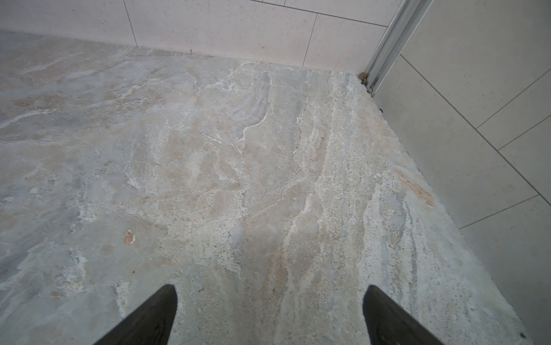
How far from the camera would you say pixel (434,199) is?
=> 9.8 in
Between pixel (306,122) and pixel (56,164), what's the distance?
=> 11.3 in
Between pixel (56,164) and pixel (68,86), which is at greater depth?
=> pixel (68,86)
Compute the norm of the vector from pixel (434,199) to pixel (57,108).
=> 18.5 in
